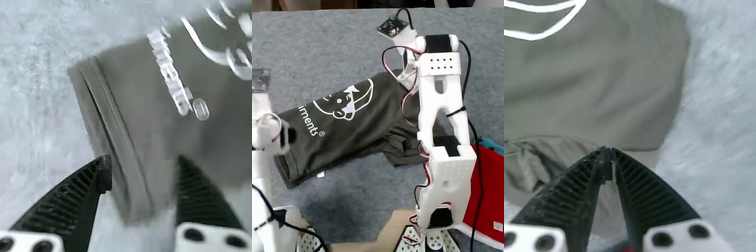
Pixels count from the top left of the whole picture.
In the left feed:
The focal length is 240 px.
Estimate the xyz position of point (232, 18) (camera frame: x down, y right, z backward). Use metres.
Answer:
(-0.095, 0.094, -0.214)

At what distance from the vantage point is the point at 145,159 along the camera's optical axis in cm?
21.9

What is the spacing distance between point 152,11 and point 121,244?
0.708ft

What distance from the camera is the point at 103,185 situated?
0.12 m

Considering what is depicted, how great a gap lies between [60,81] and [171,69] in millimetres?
103

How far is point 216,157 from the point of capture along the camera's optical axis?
21.6 cm

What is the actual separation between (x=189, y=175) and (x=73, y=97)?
0.467 ft

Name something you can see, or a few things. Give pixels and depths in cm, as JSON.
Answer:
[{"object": "cloth", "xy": [210, 132], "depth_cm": 21.5}]

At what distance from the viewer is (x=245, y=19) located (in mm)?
213

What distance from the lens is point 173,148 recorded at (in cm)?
21.8

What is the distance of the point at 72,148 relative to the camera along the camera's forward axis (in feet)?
0.73

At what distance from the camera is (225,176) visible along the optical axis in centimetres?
21.6

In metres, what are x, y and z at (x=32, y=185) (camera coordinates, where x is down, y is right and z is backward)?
(0.057, -0.088, -0.225)

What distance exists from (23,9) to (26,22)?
0.040ft

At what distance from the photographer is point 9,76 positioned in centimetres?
22.4
